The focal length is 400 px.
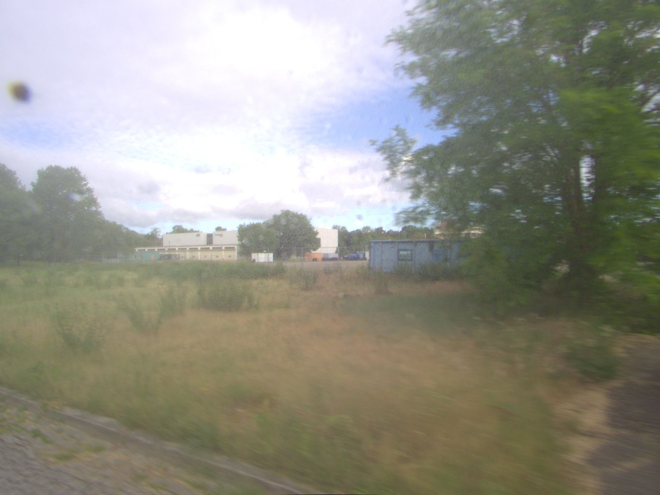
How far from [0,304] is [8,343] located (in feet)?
27.4

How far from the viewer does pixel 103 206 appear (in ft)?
159

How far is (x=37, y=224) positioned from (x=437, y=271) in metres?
47.9

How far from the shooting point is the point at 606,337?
5242 mm

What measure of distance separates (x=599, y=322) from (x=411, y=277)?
32.7 feet

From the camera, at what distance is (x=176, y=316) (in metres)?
9.14

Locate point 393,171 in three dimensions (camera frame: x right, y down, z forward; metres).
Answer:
(1.37, -1.56, 8.77)

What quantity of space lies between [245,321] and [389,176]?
431 centimetres

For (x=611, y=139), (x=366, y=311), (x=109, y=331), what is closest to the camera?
(x=611, y=139)

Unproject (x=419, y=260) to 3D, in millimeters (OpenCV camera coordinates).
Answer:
(3836, 550, 17324)

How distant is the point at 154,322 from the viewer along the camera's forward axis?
7643mm

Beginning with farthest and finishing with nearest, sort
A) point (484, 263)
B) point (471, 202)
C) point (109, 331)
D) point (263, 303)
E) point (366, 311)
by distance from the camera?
point (263, 303), point (366, 311), point (109, 331), point (471, 202), point (484, 263)

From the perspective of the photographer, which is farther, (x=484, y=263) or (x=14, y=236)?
(x=14, y=236)

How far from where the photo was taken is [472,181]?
7.08 metres

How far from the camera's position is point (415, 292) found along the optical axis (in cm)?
1214

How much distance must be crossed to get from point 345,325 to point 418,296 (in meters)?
2.99

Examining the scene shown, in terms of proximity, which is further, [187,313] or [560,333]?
[187,313]

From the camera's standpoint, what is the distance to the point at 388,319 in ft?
26.3

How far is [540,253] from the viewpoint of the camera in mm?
6002

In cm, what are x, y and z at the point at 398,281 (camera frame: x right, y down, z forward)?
(261, 128, 1550)

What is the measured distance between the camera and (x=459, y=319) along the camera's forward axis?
7.47 m

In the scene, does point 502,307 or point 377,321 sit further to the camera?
point 377,321

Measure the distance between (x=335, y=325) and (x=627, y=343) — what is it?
455 cm
